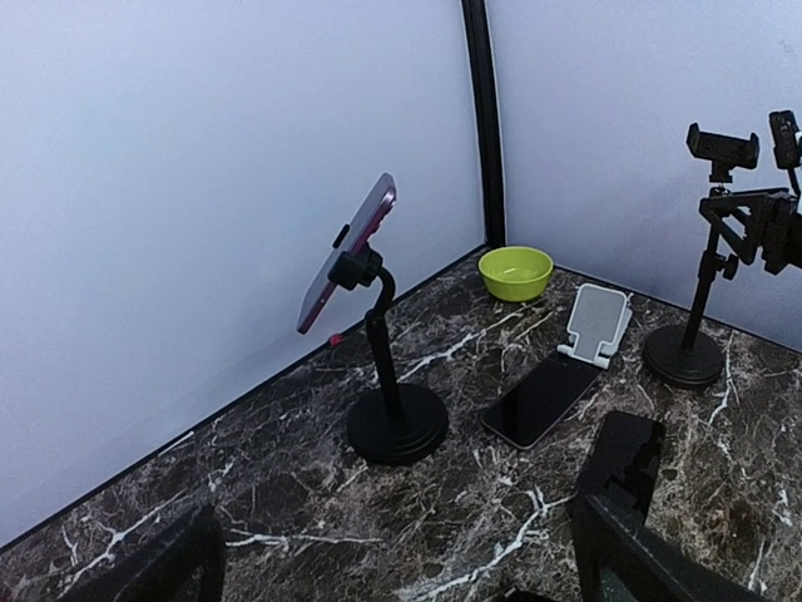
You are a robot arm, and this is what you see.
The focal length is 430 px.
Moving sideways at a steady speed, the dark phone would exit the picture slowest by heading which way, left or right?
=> left
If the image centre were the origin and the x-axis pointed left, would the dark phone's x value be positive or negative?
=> negative
